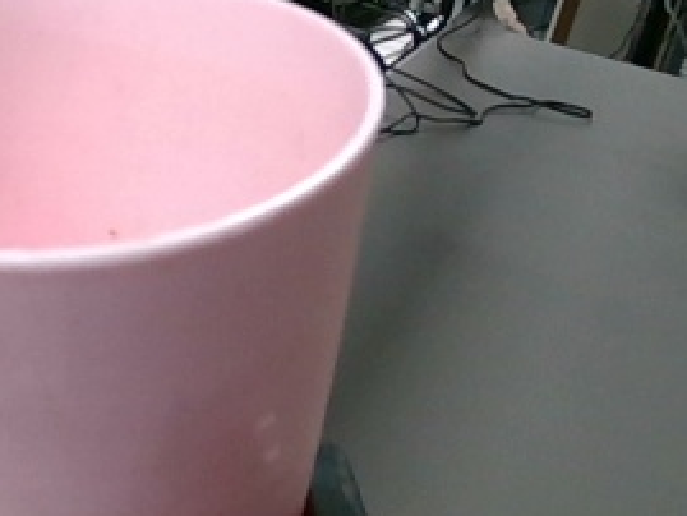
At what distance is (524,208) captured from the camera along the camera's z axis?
1003 mm

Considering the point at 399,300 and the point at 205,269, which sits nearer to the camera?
the point at 205,269

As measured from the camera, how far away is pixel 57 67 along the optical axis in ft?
0.453

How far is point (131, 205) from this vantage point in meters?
0.150

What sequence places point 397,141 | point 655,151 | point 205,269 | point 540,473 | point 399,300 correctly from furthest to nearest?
1. point 655,151
2. point 397,141
3. point 399,300
4. point 540,473
5. point 205,269

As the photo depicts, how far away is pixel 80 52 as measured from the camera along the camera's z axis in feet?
0.453

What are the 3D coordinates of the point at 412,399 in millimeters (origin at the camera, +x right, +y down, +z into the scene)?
(43, 94, 694)

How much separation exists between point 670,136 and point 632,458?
0.672 metres

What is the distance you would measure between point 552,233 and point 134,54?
0.852 metres

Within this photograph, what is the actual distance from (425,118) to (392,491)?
2.046 feet

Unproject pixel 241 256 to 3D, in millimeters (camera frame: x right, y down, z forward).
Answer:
(-9, 0, 88)

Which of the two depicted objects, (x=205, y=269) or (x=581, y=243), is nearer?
(x=205, y=269)

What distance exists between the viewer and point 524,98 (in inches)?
50.38

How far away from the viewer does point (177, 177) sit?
5.82 inches

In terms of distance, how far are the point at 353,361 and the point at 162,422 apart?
624 mm

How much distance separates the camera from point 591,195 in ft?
3.481

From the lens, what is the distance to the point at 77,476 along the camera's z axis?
9.8 centimetres

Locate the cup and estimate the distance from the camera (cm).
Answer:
(72, 307), 8.3 cm
